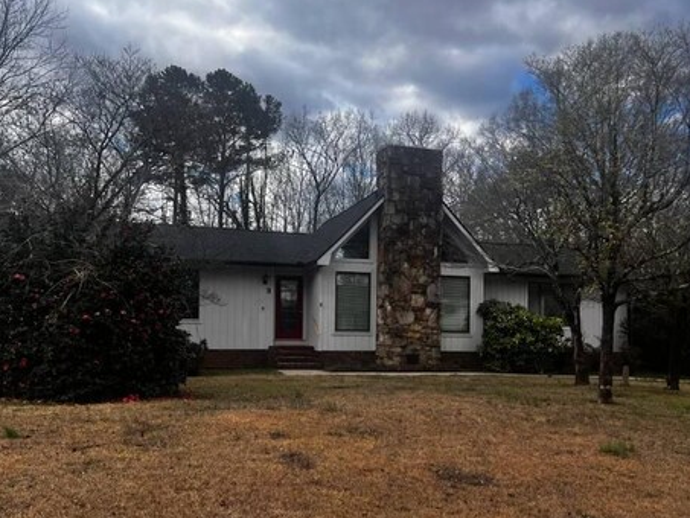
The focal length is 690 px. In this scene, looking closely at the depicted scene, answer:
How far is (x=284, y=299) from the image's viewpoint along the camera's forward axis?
19.2 m

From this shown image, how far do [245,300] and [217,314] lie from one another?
86 centimetres

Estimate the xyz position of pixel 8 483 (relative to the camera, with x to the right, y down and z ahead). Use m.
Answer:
(-2.49, 1.66, 5.07)

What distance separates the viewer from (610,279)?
11327 mm

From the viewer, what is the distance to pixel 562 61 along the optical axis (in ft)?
42.2

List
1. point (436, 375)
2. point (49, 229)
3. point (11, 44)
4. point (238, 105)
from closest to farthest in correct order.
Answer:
point (49, 229) → point (436, 375) → point (11, 44) → point (238, 105)

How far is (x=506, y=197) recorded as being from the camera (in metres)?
14.8

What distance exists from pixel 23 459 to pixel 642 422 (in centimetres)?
727

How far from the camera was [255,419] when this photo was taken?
7741mm

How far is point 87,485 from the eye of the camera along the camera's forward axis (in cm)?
509

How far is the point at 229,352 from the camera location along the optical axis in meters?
18.3

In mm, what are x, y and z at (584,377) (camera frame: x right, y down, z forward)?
(5111, 2523, 14454)

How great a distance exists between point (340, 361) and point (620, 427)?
1017cm

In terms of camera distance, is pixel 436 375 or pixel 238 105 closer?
pixel 436 375

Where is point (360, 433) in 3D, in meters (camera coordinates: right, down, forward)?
(0.16, 1.85, 7.19)

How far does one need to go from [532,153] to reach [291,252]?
339 inches

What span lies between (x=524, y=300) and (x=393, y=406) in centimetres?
1241

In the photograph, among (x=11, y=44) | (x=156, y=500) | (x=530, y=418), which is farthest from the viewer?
(x=11, y=44)

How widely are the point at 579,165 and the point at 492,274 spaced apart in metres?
8.91

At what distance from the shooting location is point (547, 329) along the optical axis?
18.8 meters

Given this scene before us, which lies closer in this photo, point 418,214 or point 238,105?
point 418,214

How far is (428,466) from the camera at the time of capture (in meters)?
5.93

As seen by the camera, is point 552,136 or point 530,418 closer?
point 530,418
